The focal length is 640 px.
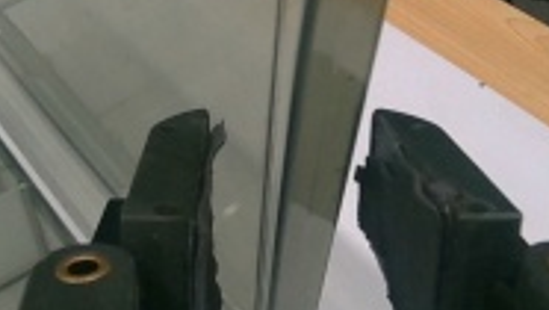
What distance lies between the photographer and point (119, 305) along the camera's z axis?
0.203 ft

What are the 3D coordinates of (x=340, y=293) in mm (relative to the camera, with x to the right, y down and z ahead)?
(22, 47, 222)

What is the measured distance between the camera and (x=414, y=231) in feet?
0.275

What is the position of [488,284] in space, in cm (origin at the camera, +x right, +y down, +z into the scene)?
(2.5, 1.5, 7.7)

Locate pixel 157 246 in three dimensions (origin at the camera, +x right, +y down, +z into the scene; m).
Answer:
(-0.013, 0.010, 0.072)

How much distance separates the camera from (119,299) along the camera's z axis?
0.063 meters

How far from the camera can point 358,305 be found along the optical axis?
22.0 cm

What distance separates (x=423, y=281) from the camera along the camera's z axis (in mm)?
82

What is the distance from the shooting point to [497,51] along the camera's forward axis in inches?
13.93

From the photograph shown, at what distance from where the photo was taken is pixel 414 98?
0.962ft

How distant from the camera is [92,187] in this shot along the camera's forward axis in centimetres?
20.1

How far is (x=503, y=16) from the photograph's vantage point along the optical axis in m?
0.379
